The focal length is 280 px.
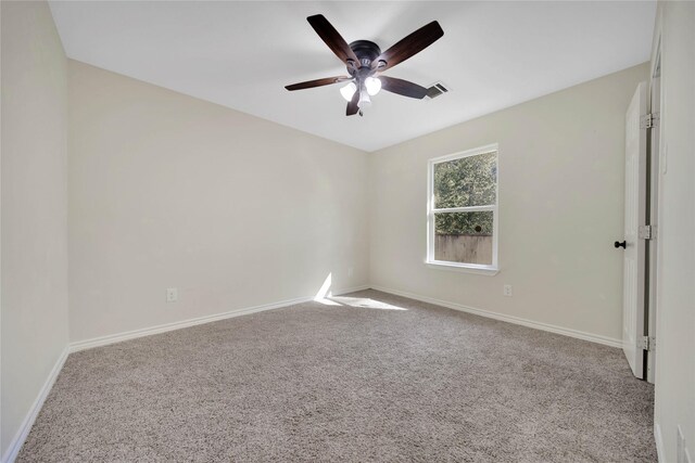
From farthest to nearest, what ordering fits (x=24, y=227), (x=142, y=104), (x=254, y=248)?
1. (x=254, y=248)
2. (x=142, y=104)
3. (x=24, y=227)

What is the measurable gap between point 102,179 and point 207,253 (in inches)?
42.0

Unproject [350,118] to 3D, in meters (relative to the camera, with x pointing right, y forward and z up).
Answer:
(0.03, 3.29, 1.34)

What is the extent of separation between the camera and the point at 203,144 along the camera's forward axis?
2.89m

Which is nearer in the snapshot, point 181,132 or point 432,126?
point 181,132

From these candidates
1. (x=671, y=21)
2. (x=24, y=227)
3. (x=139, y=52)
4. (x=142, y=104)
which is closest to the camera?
(x=671, y=21)

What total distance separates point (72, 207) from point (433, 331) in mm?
3262

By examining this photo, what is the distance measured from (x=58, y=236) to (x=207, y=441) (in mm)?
1817

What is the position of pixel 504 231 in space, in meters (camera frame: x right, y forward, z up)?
(1.70, 3.02, 0.00)

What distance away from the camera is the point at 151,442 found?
1273 mm

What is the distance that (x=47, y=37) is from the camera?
1.73 m

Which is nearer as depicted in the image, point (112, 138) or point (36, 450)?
point (36, 450)

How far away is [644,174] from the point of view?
1.82 m

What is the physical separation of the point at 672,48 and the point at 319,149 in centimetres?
332

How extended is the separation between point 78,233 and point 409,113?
129 inches

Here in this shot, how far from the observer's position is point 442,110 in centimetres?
302

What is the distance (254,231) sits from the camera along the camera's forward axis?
329cm

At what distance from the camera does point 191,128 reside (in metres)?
2.81

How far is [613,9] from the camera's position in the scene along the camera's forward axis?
167 cm

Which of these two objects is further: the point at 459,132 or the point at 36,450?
the point at 459,132

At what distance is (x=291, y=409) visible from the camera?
1.51m

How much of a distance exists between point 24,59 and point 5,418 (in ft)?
5.56

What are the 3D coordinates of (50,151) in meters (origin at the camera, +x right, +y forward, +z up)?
(-1.93, 1.81, 0.52)
